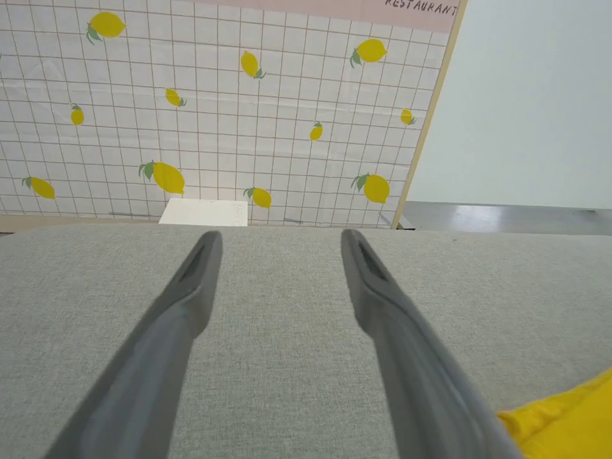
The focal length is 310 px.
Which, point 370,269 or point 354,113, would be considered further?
point 354,113

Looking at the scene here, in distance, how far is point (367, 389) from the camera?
21.7 centimetres

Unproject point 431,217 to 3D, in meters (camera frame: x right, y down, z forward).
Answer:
(0.464, -0.046, 1.222)

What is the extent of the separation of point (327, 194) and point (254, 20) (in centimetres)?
48.3

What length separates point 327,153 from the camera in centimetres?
86.0

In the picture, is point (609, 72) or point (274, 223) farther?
point (609, 72)

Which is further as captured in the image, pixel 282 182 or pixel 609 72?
pixel 609 72

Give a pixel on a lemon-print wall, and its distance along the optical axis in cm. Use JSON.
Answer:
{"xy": [182, 95], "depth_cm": 71.1}

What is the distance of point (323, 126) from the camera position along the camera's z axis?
0.82 meters

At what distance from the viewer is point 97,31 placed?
60.4 cm

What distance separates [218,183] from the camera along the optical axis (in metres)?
0.85

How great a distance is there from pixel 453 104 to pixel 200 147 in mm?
804

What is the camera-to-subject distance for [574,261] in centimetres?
41.8

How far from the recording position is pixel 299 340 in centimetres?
24.3

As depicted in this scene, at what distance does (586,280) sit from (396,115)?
587mm

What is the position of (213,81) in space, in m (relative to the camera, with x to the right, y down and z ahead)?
(-0.219, -0.353, 0.709)

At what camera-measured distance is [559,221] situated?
1.38 meters

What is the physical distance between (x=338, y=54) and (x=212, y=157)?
402mm
